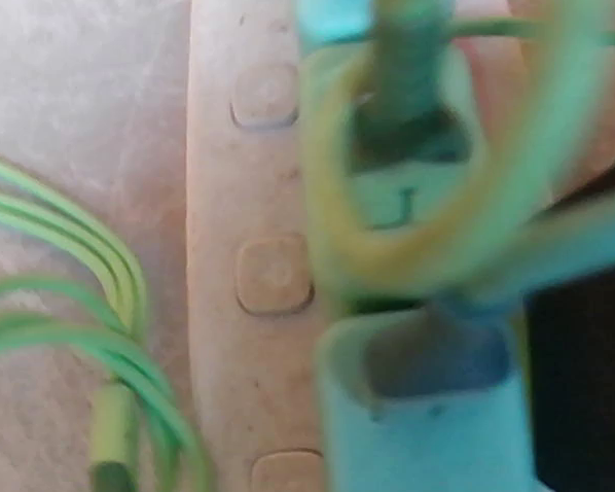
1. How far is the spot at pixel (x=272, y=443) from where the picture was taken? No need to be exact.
around 0.12 m
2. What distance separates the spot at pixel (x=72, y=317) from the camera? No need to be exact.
around 0.17 m
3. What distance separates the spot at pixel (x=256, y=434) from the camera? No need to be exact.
around 0.12 m
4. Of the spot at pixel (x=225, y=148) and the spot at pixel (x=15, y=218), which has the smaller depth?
the spot at pixel (x=225, y=148)
